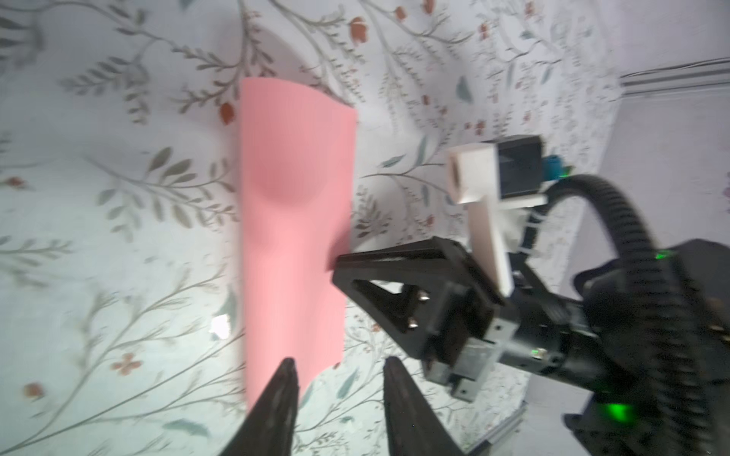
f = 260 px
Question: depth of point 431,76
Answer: 0.215m

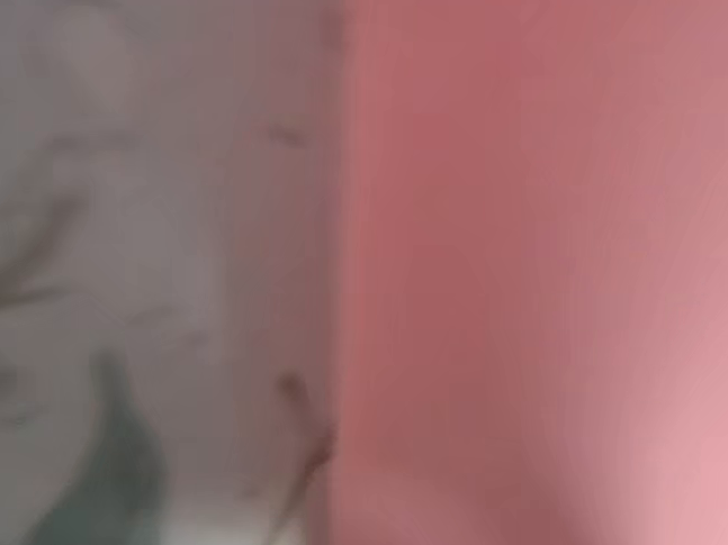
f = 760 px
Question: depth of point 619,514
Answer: 0.097m

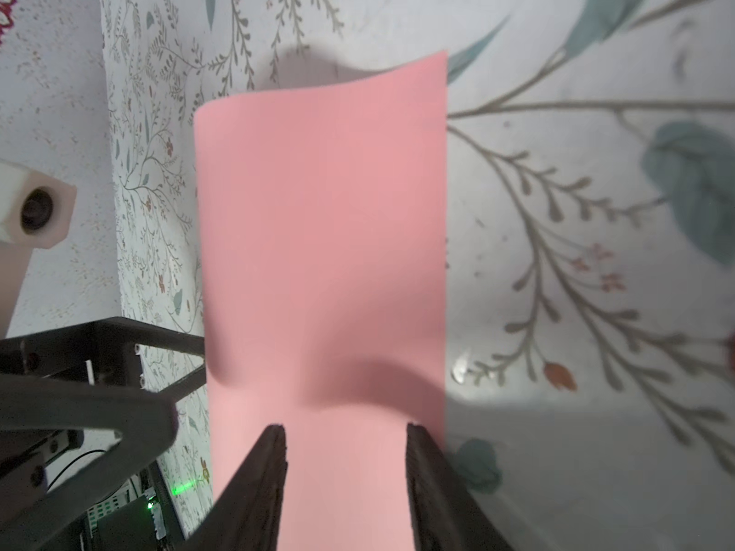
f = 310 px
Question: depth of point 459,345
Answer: 0.086m

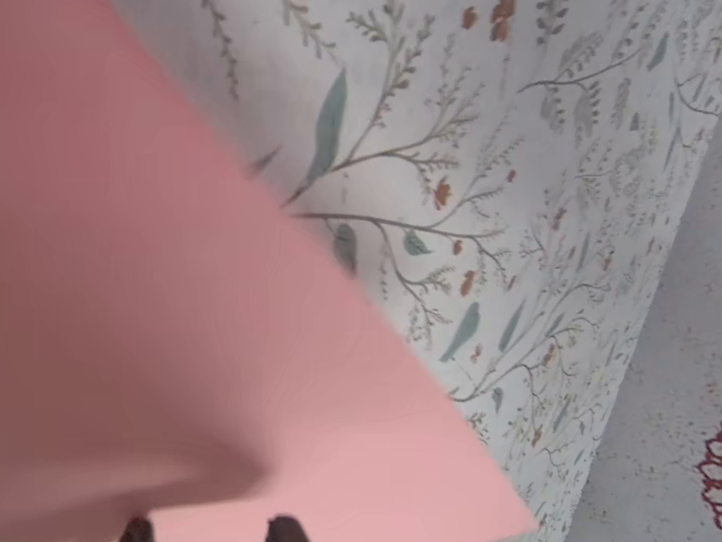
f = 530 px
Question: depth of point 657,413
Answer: 0.710m

